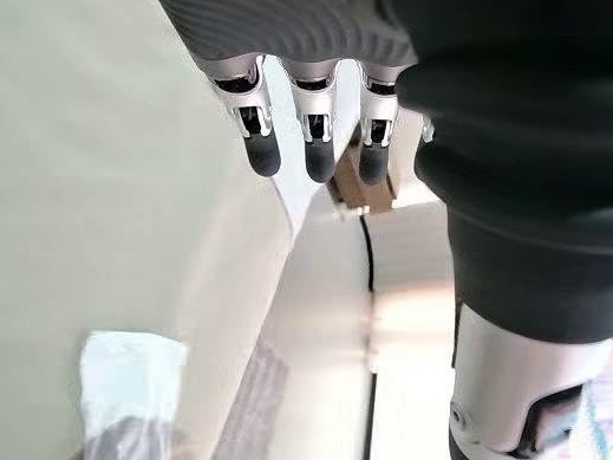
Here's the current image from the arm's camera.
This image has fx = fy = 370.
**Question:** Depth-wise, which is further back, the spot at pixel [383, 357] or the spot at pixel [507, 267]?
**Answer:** The more distant is the spot at pixel [383, 357].

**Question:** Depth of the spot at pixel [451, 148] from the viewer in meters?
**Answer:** The depth is 0.061 metres.

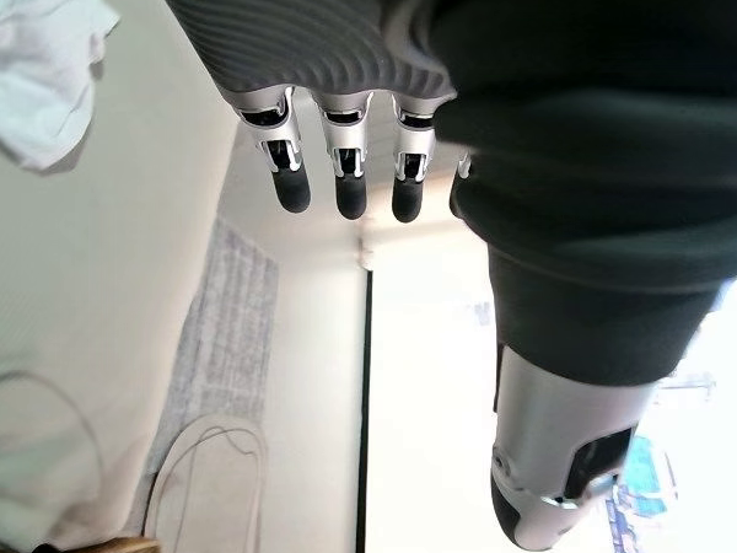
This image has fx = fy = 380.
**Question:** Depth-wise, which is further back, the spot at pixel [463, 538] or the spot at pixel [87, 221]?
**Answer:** The more distant is the spot at pixel [463, 538].

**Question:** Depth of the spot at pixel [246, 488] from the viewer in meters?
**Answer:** The depth is 1.099 metres.

